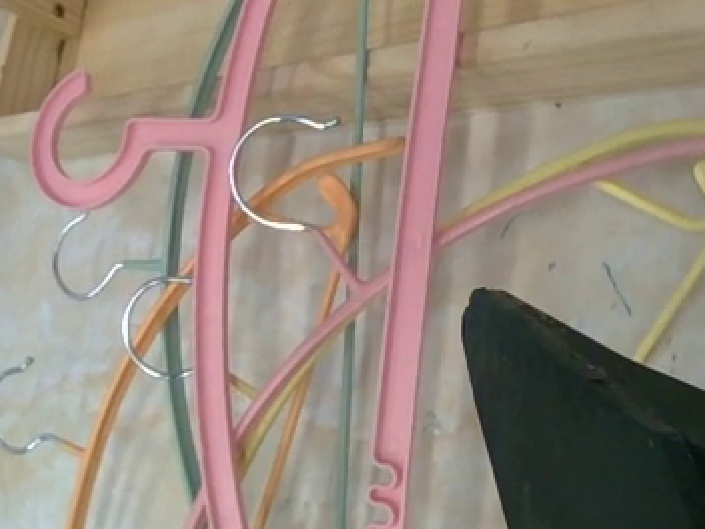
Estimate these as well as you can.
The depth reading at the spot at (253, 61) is 40.8 centimeters.
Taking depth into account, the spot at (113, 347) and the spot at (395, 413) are 23.5 centimeters apart.
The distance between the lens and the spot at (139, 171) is 42.2 centimeters.
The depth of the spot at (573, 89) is 39.6 centimeters.
